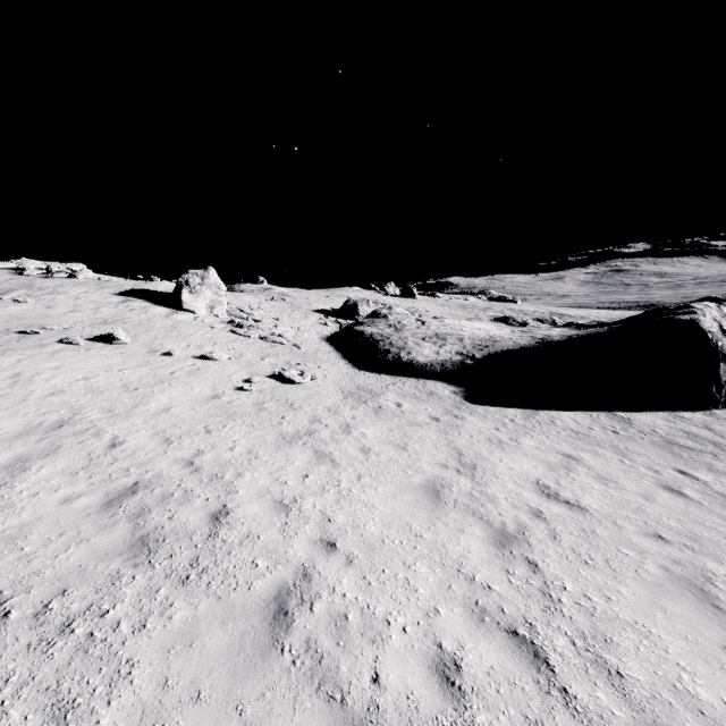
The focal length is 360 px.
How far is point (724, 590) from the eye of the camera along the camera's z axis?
5281mm

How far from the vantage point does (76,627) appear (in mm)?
4027

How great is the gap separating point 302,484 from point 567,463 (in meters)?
7.21

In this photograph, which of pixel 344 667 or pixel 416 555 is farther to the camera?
pixel 416 555

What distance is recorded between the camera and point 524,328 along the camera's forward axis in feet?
106

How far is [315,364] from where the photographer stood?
18875mm

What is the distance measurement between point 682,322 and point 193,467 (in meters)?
21.0

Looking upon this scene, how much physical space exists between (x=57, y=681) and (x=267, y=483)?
4021 mm

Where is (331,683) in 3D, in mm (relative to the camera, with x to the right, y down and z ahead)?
(-309, 3174, 3596)

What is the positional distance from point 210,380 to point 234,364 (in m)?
2.43

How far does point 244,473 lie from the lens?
7695mm

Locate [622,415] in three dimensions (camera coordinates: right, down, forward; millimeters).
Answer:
(11057, 2250, 15484)

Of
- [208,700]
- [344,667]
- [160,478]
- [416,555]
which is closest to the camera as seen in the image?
[208,700]

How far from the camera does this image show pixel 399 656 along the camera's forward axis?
12.9 feet

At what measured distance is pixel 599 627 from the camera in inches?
177

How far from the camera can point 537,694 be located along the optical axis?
143 inches

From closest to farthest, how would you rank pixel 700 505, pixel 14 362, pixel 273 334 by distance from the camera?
pixel 700 505, pixel 14 362, pixel 273 334

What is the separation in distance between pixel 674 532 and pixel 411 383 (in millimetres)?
11862

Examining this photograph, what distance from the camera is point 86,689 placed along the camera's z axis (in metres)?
3.42

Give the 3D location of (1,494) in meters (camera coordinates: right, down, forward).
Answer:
(-6.37, 2.31, 6.40)

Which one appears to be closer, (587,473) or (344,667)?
(344,667)

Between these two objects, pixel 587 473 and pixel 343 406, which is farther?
pixel 343 406

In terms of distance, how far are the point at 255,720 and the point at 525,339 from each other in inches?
833
